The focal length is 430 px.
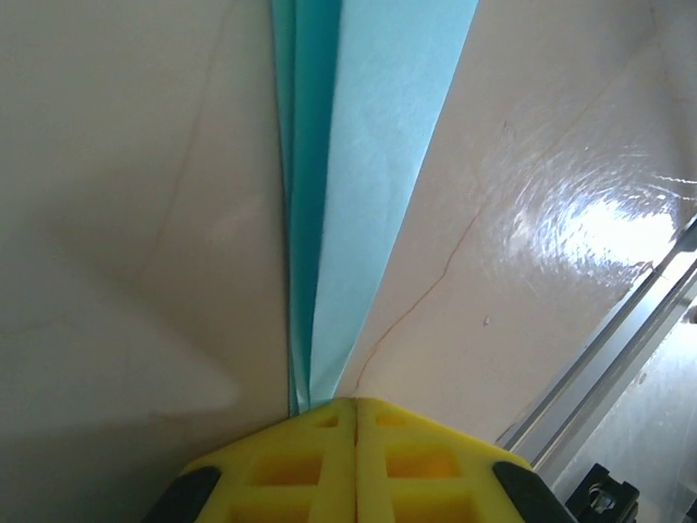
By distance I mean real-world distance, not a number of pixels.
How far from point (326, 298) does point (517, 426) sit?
0.367ft

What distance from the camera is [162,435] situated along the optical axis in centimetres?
6.9

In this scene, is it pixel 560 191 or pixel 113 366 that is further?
pixel 560 191

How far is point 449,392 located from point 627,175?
9.2cm

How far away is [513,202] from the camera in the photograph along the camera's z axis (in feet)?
0.344

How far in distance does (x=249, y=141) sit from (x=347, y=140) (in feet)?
0.050

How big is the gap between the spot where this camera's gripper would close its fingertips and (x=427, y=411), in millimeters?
27

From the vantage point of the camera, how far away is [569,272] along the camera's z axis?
0.135 meters

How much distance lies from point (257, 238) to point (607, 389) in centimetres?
19.5

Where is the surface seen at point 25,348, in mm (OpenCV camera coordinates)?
(-41, 11, 53)

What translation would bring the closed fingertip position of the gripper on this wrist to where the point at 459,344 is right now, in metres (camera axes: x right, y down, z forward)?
(0.027, -0.013, 0.017)

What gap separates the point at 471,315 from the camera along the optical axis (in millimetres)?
110

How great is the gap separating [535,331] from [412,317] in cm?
5.9

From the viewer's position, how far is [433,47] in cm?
7.1

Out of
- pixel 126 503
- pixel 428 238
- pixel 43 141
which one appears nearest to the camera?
pixel 43 141

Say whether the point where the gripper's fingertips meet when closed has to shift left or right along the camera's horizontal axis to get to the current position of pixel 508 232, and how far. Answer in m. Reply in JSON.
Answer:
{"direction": "right", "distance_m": 0.038}

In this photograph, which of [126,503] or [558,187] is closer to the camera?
[126,503]

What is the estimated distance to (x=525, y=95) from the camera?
0.095 metres

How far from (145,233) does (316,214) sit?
0.083ft

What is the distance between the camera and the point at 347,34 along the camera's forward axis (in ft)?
0.198

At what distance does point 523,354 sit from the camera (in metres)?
0.135

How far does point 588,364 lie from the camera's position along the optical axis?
0.173 metres

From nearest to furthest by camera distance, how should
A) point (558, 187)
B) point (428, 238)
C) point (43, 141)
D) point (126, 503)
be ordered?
point (43, 141)
point (126, 503)
point (428, 238)
point (558, 187)

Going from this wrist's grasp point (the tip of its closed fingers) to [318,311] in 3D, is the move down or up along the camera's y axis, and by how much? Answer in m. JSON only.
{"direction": "up", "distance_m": 0.026}

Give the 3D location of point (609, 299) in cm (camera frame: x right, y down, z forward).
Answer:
(9.9, 1.5, 16.2)

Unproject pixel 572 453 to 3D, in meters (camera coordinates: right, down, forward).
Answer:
(0.100, 0.086, 0.190)
